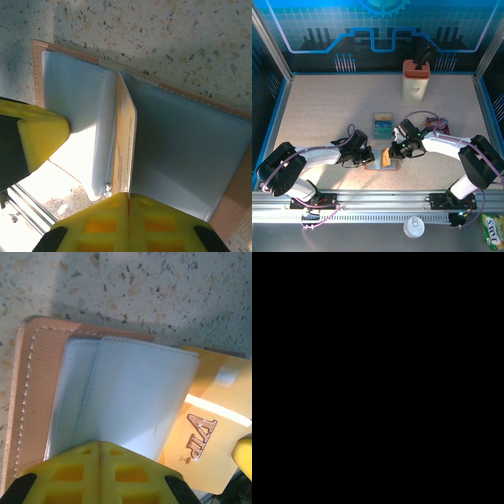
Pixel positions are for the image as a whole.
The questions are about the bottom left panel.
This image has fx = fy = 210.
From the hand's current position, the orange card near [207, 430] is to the right.
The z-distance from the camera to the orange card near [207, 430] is 0.112 metres.
